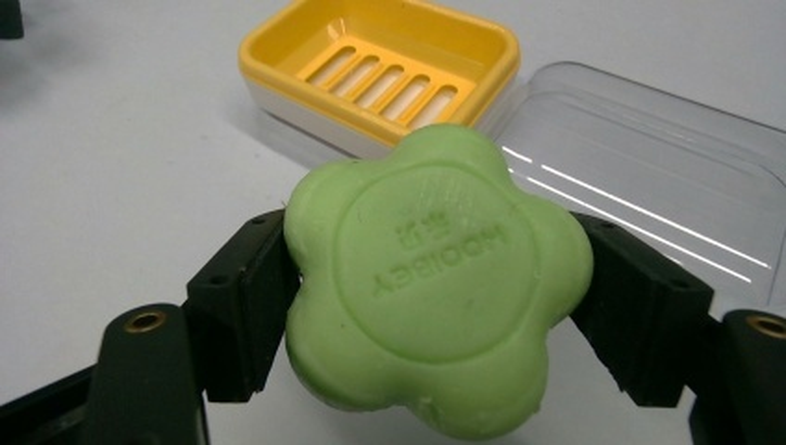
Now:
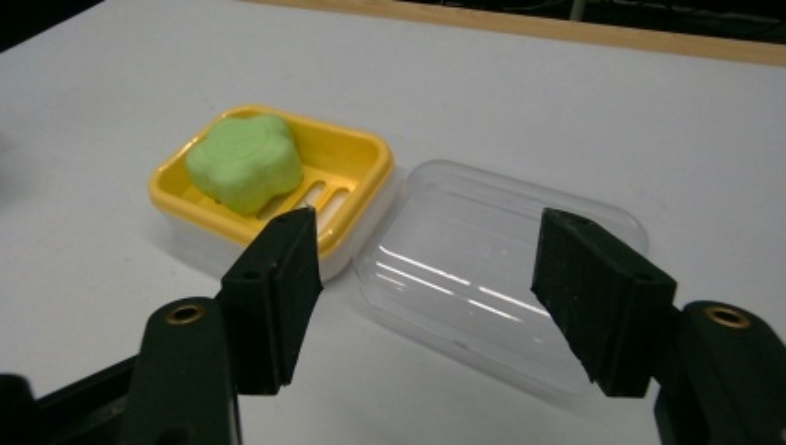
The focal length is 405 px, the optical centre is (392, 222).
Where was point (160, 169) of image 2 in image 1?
[254, 34]
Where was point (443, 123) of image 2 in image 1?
[560, 30]
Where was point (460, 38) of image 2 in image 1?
out of view
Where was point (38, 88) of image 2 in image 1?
out of view
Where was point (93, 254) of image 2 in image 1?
[168, 127]
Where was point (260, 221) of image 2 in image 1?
[359, 109]
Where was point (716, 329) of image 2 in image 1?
on the gripper
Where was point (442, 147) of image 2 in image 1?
[559, 55]
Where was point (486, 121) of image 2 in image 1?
[610, 33]
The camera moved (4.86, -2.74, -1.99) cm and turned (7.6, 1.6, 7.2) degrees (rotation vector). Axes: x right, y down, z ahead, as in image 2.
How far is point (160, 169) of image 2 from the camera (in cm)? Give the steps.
Match in image 1: (254, 34)
Lens distortion: small
Without the rotation = (254, 34) rotated by (-7.6, -1.6, -7.2) degrees = (230, 113)
Parallax in x = 230 − 160 = 70 px
Pixels from centre = 230 − 392 = -162 px
Depth = (focal length × move right − pixels from centre × move ahead) ÷ parallax = (405 × 4.86 − (-162) × (-1.99)) ÷ 70 = (1968.3 − 322.38) ÷ 70 = 1645.92 ÷ 70 = 23.5 cm
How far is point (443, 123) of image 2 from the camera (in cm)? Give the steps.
Match in image 1: (560, 30)
Lens distortion: small
Without the rotation = (560, 30) rotated by (-7.6, -1.6, -7.2) degrees = (518, 76)
Parallax in x = 518 − 443 = 75 px
Pixels from centre = 518 − 392 = 126 px
Depth = (focal length × move right − pixels from centre × move ahead) ÷ parallax = (405 × 4.86 − 126 × (-1.99)) ÷ 75 = (1968.3 − (-250.74)) ÷ 75 = 2219.04 ÷ 75 = 29.6 cm
